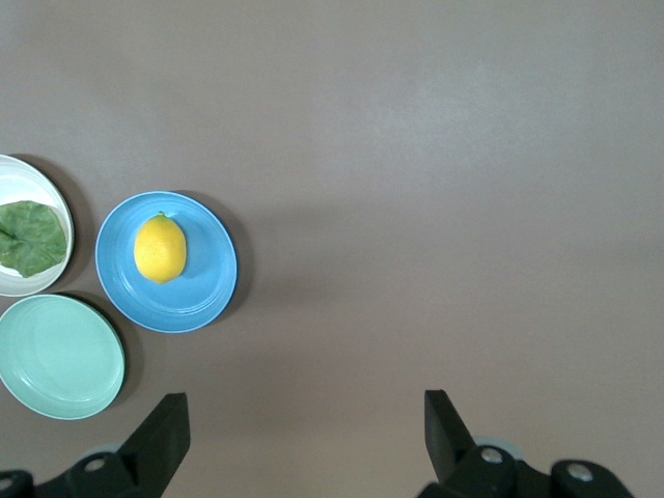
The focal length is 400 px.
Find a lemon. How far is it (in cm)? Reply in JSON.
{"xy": [160, 246], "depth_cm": 49.6}
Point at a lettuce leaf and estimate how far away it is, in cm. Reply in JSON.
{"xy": [33, 244], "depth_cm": 54.8}
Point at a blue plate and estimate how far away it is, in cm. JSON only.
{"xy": [181, 305], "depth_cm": 56.7}
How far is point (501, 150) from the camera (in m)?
0.502
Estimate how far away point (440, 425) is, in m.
0.125
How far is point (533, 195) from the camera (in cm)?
51.0
